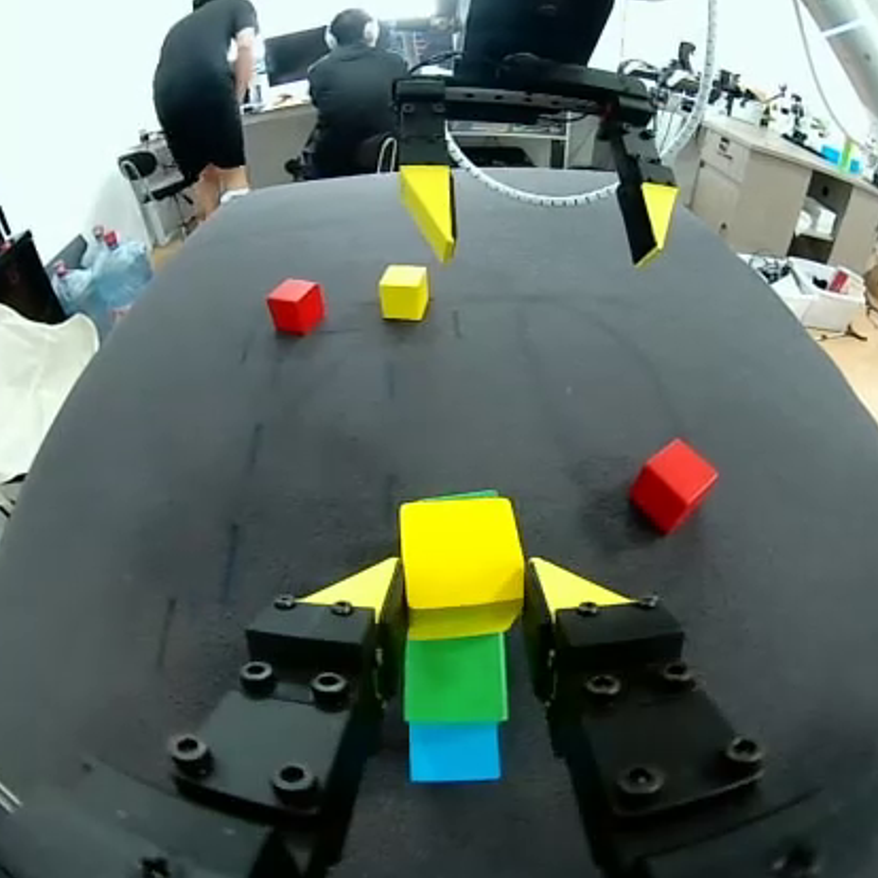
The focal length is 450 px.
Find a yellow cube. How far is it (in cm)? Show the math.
Pixel: (404, 289)
Endpoints: (404, 266), (404, 319)
Size in pixels = 319 − 266 = 53 px
Real size ≈ 4.0 cm
Depth = focal length × real size / size in pixels = 450 × 4.0 / 53 = 34.0 cm
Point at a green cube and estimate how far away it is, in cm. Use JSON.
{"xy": [454, 677], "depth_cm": 11.3}
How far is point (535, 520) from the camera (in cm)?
21.7
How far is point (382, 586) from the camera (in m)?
0.10
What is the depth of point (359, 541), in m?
0.21
